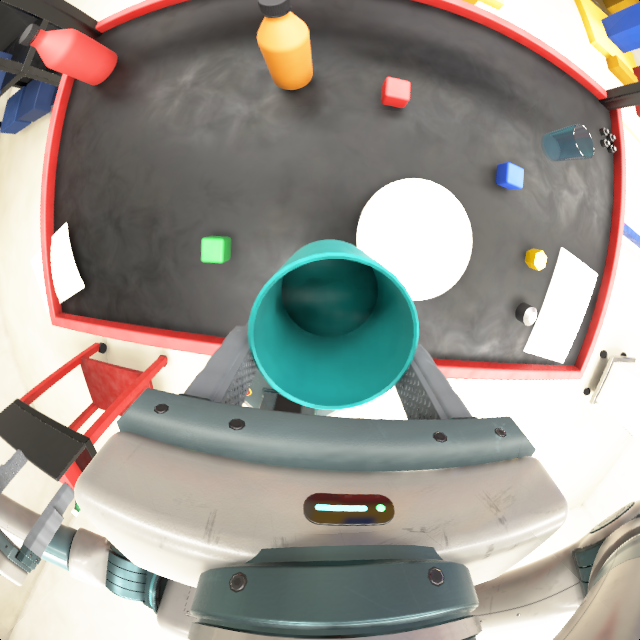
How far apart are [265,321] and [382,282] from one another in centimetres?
8.8

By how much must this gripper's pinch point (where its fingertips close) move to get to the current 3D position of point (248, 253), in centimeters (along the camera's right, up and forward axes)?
(-11.1, 10.3, 17.6)

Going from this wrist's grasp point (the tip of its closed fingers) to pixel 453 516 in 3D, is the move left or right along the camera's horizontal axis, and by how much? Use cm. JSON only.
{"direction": "right", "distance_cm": 2.3}

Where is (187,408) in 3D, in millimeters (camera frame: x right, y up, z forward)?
(-39, -26, 71)

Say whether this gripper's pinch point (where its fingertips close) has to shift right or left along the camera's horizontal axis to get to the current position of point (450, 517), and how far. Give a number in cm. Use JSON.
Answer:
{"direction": "right", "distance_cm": 2.3}

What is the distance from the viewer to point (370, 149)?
0.328 meters

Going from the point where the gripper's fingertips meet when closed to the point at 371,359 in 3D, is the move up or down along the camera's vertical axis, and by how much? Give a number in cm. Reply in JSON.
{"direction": "down", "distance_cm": 2.1}

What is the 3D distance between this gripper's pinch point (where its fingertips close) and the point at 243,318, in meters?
0.247

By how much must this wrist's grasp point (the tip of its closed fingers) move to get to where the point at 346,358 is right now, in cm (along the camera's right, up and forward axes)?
(1.4, -2.3, -1.2)

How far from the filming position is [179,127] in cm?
31.1

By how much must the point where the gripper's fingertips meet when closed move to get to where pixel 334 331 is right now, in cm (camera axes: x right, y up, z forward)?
(0.7, -0.5, 2.7)

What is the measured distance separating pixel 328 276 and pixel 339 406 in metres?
0.110

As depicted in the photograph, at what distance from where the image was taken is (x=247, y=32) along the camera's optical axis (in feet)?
0.818

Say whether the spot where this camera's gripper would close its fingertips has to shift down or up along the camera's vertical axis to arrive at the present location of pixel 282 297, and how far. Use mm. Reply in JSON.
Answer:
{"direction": "up", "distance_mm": 24}

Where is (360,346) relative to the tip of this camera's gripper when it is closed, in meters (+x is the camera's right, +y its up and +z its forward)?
(0.025, -0.015, -0.006)

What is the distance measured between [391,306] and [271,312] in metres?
0.080

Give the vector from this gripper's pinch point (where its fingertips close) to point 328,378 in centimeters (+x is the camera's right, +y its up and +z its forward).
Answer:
(0.0, -3.3, -3.4)

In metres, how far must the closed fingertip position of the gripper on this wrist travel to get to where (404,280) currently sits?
0.225

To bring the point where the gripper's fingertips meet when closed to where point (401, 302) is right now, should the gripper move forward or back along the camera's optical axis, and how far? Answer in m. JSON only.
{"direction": "back", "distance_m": 0.064}

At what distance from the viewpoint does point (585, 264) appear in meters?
0.366
